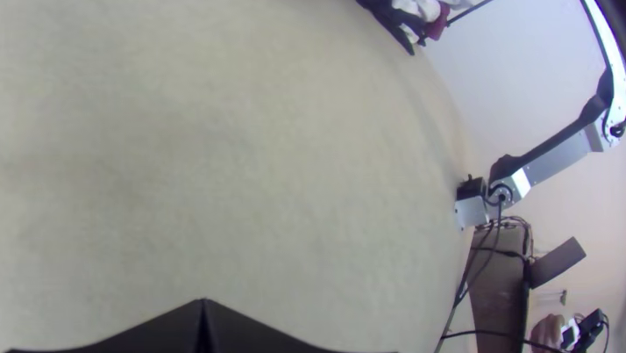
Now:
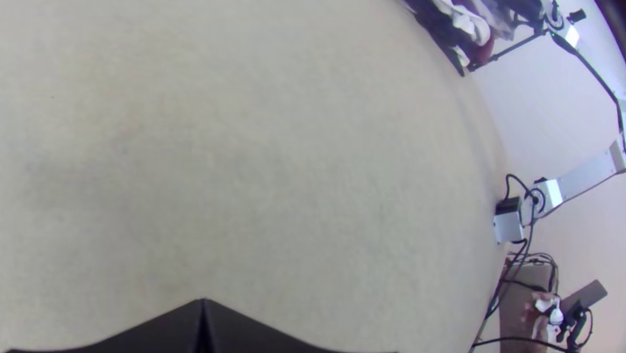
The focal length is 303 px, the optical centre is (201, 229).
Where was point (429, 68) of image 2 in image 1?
[373, 56]
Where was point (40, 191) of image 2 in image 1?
out of view
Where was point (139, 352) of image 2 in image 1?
on the gripper
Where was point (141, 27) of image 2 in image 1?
[32, 93]
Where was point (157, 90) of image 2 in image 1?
[53, 169]
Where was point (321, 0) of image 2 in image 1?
[241, 3]
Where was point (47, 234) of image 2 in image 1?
out of view
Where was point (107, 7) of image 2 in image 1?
out of view
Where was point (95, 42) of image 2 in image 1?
out of view
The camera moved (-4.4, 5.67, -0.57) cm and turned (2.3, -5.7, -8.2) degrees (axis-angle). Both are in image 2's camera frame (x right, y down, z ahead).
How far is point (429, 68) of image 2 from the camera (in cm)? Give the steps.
Same point in image 1: (373, 56)
Lens distortion: too large to triangulate
Estimated depth ≈ 33.9 cm
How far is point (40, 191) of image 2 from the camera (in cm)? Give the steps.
Same point in image 1: out of view, so can't triangulate
Estimated depth ≈ 17.6 cm
